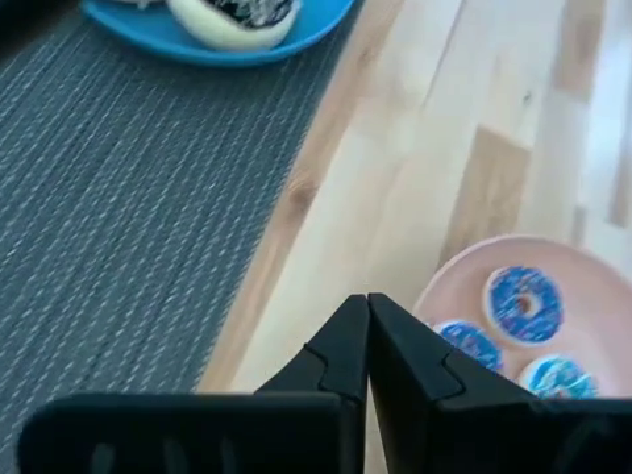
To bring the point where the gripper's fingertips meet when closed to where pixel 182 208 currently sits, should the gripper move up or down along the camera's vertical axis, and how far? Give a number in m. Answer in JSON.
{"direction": "up", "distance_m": 0.036}

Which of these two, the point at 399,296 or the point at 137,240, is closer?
the point at 137,240

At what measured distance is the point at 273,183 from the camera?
0.842ft

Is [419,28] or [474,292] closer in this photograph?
[474,292]

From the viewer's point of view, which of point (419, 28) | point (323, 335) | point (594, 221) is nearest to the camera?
point (323, 335)

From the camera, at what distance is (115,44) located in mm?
263

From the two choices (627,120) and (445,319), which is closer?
(445,319)

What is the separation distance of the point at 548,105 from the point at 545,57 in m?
0.051

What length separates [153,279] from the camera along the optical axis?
223 mm

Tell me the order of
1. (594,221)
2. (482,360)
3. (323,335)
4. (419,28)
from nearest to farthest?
(323,335) → (482,360) → (594,221) → (419,28)

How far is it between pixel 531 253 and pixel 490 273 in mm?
30

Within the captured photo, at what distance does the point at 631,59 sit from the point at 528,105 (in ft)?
0.477

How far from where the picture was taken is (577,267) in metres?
0.262

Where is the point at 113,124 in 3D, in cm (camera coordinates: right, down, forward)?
(-11.5, -6.4, 24.6)

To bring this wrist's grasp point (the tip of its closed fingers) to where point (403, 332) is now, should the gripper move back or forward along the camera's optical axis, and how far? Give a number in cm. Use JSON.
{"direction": "back", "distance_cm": 2.9}

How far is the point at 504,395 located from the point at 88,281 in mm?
212

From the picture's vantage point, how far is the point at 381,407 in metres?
0.088

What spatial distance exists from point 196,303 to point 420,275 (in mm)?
131

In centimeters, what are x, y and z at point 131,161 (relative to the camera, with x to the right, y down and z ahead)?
(-10.3, -4.2, 24.1)

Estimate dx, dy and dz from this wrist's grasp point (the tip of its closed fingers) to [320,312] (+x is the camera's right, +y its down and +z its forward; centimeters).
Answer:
(-1.1, 2.2, 12.9)

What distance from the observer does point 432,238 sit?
26.9 centimetres

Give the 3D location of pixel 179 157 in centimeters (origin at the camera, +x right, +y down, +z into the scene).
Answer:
(-7.8, -4.6, 24.9)

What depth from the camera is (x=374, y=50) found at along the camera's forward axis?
1.016ft

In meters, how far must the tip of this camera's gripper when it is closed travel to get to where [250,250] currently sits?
0.141

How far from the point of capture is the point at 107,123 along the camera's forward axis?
245mm

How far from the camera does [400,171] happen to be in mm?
280

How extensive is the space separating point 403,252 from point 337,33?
0.546ft
